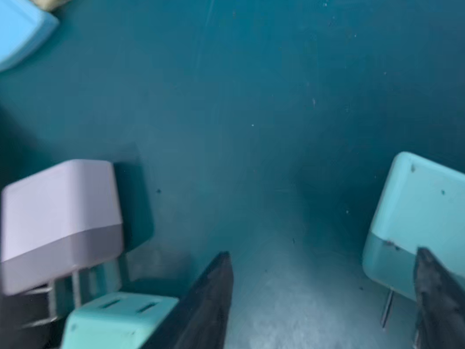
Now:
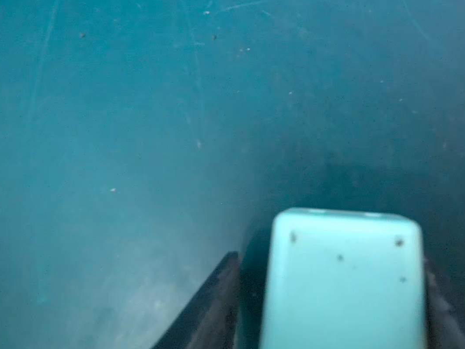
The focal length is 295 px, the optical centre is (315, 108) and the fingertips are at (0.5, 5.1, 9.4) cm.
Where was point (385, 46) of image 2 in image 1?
[464, 45]
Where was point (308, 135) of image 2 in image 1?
[396, 106]
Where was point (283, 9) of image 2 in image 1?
[384, 8]
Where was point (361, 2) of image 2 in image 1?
[448, 8]
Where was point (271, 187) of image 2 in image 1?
[364, 140]
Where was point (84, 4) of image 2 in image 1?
out of view
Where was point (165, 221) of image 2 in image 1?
[286, 151]
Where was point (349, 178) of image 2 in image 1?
[424, 142]
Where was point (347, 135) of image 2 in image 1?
[427, 110]
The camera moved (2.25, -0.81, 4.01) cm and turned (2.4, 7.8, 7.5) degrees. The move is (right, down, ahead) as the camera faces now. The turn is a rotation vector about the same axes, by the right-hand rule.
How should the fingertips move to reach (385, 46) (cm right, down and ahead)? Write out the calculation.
Match in image 1: (464, 45)
Lens distortion: small
Without the rotation = (464, 45) rotated by (-2.4, -7.8, -7.5) degrees = (408, 46)
Disparity in x = 408 − 385 = 23 px
Pixels from centre = 408 − 315 = 93 px
Depth = (focal length × move right − pixels from centre × move ahead) ÷ disparity = (295 × 2.25 − 93 × 4.01) ÷ 23 = (663.75 − 372.93) ÷ 23 = 290.82 ÷ 23 = 12.6 cm
Right of the camera ≈ 3.0 cm
Down from the camera ≈ -2.5 cm
From the fingertips = (right, down, depth) − fingertips = (3.0, -2.5, 12.6) − (0.5, 5.1, 9.4) = (2.5, -7.6, 3.2) cm
Between the fingers? no
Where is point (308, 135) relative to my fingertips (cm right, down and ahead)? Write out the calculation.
Match in image 1: (396, 106)
Lens distortion: small
Without the rotation = (396, 106) rotated by (-2.4, -7.8, -7.5) degrees = (354, 111)
Disparity in x = 354 − 308 = 46 px
Pixels from centre = 354 − 315 = 39 px
Depth = (focal length × move right − pixels from centre × move ahead) ÷ disparity = (295 × 2.25 − 39 × 4.01) ÷ 46 = (663.75 − 156.39) ÷ 46 = 507.36 ÷ 46 = 11.0 cm
Right of the camera = (x − centre x) × depth ÷ focal length = (308 − 315) × 11.0 ÷ 295 = -0.3 cm
Down from the camera = (y − centre y) × depth ÷ focal length = (135 − 108) × 11.0 ÷ 295 = 1.0 cm
From the fingertips = (right, down, depth) − fingertips = (-0.3, 1.0, 11.0) − (0.5, 5.1, 9.4) = (-0.8, -4.1, 1.6) cm
Between the fingers? no
